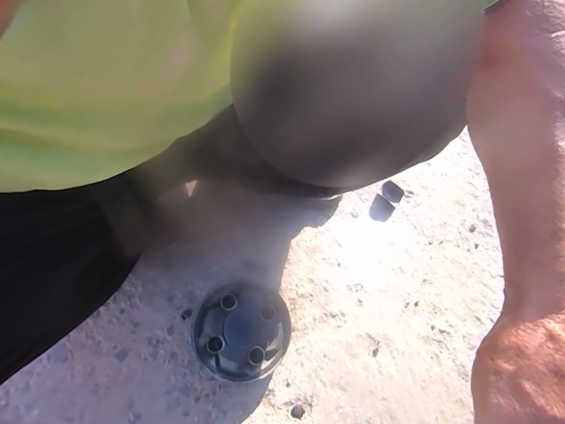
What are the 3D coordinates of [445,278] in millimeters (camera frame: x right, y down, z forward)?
(324, 132, 609)

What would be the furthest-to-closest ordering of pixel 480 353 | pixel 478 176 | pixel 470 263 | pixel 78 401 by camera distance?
pixel 478 176
pixel 470 263
pixel 78 401
pixel 480 353

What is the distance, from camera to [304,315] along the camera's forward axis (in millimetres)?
568

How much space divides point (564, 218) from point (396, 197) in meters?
0.498

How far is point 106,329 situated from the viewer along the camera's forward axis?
1.762 ft

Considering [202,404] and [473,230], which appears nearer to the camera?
[202,404]

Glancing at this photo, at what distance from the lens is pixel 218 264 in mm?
575

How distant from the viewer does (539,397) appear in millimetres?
161

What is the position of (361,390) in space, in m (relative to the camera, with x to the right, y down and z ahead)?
(0.135, 0.304, 0.522)

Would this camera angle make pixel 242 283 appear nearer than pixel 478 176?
Yes

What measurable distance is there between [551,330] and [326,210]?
0.484m

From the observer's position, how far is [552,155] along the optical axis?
0.631 feet

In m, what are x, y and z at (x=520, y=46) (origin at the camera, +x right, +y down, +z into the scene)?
(0.160, -0.111, 0.206)

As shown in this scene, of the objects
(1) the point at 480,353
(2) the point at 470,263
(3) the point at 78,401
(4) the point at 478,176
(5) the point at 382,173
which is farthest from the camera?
(4) the point at 478,176

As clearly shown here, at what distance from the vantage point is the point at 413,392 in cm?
52.5

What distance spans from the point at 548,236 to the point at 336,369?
44.0cm

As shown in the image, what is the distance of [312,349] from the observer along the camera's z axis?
54.2cm

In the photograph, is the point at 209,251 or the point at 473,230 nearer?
the point at 209,251

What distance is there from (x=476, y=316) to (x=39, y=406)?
0.773m

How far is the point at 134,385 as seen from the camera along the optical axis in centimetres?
51.3

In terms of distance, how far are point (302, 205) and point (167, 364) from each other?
382mm

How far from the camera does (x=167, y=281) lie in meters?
0.572

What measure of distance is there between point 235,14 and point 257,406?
54.6 cm
